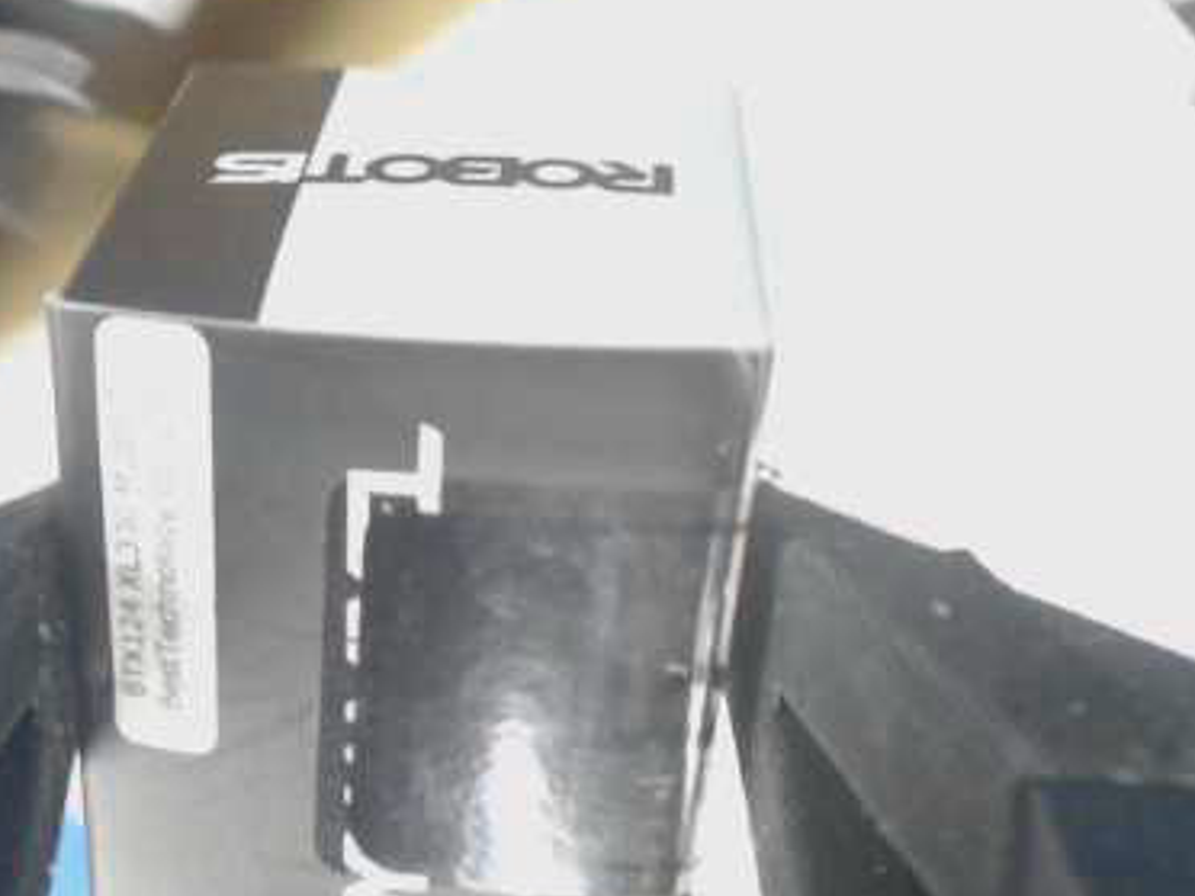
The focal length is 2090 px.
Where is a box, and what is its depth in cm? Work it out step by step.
Position in the image: (409, 351)
Endpoints: (64, 521), (738, 557)
Span in pixels = √((738 − 64)² + (557 − 521)²) = 675 px
Physical span ≈ 4.3 cm
Depth = focal length × physical span / span in pixels = 2090 × 4.3 / 675 = 13.3 cm
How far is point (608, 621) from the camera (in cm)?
13.0
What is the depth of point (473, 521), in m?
0.128
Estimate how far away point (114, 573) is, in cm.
13.6
